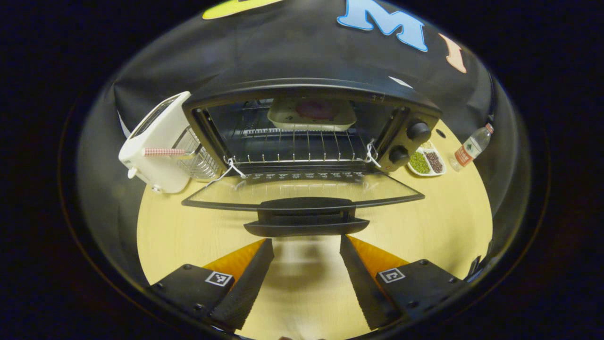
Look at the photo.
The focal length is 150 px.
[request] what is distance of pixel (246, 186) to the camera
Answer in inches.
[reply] Somewhere near 10.4 inches.
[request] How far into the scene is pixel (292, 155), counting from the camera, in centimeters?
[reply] About 26.7 centimeters.
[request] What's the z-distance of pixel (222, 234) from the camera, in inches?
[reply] That's 8.4 inches.
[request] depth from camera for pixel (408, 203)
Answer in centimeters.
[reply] It's roughly 24.3 centimeters from the lens.
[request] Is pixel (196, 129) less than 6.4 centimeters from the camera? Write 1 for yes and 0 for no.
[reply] 0
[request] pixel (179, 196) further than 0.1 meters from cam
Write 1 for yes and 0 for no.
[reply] 1
